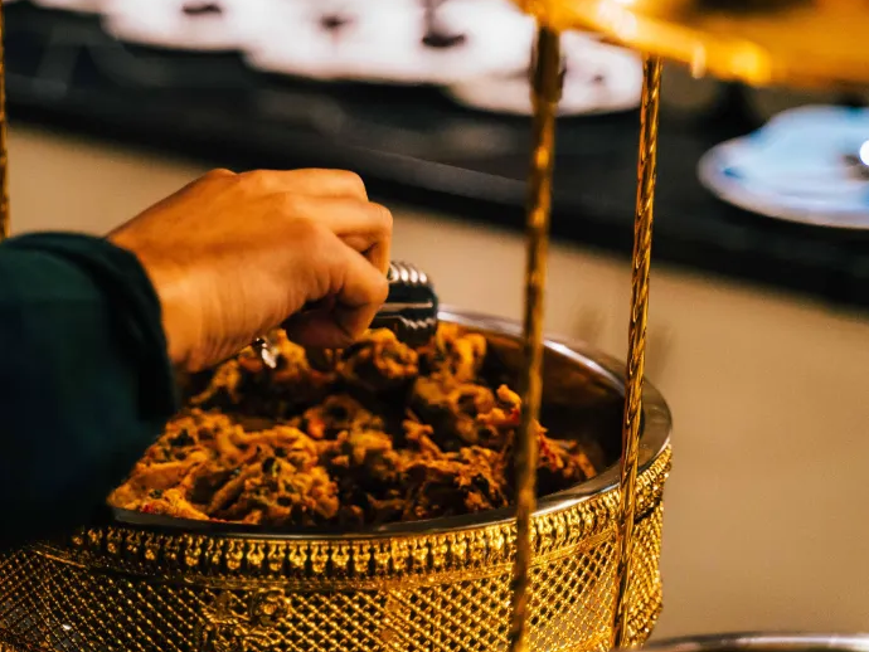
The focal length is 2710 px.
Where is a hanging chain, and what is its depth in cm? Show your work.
Location: (636, 340)
Endpoints: (617, 647), (654, 59)
Apparent size = √((654 − 617)² + (647 − 59)²) = 589 px
Actual size ≈ 25.2 cm
Distance = focal length × actual size / apparent size = 2710 × 25.2 / 589 = 115.9 cm
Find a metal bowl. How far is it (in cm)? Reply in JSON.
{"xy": [321, 594], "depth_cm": 115.4}
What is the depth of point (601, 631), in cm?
121.0
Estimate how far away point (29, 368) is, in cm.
101.3
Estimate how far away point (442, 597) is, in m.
1.16
